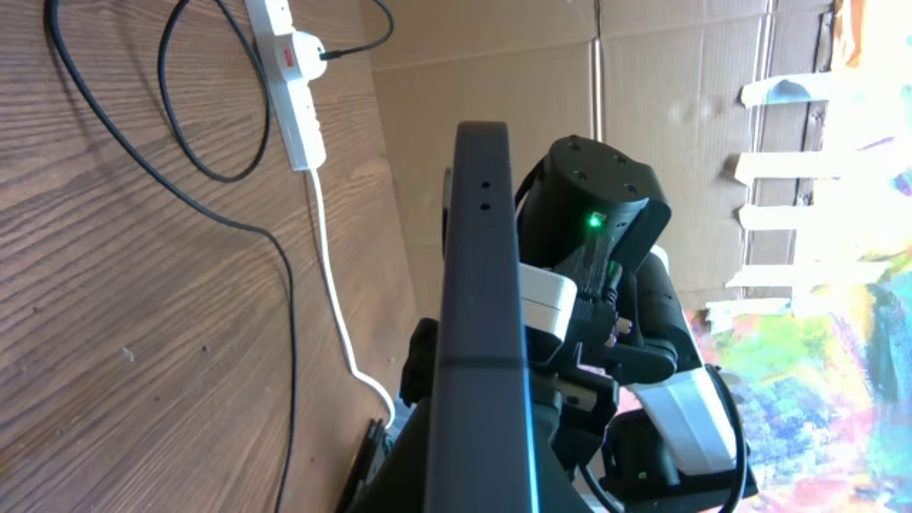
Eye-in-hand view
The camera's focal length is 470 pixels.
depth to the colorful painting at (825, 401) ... 111cm.
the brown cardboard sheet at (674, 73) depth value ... 87cm.
